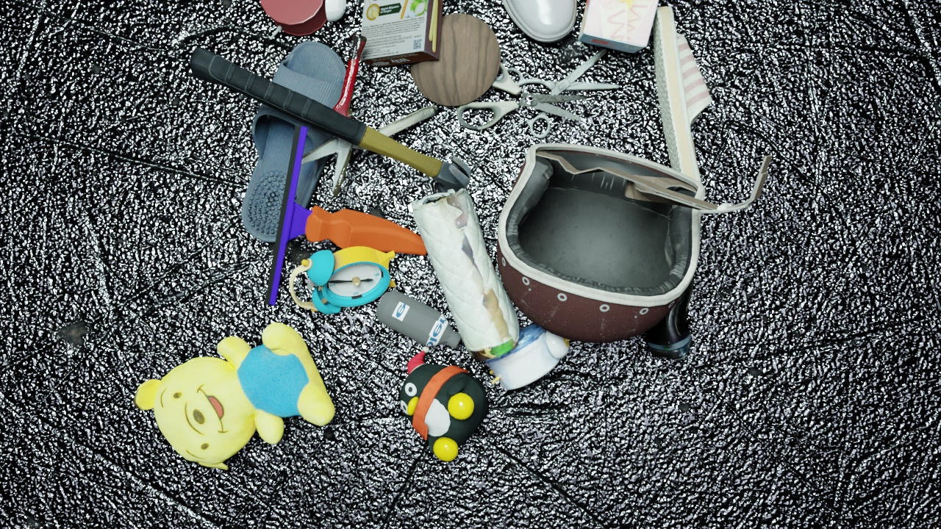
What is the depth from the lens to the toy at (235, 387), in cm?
83.5
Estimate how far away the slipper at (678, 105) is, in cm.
81.5
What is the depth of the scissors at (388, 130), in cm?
83.5
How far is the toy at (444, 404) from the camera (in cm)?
82.4
